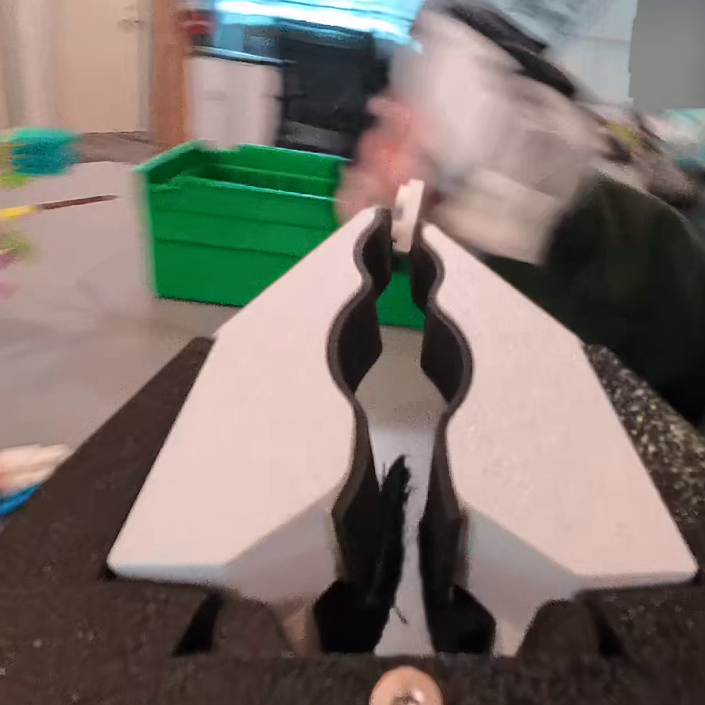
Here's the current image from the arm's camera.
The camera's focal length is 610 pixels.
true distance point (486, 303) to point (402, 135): 95 mm
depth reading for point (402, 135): 178 mm
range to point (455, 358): 96 mm
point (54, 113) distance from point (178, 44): 1552 mm
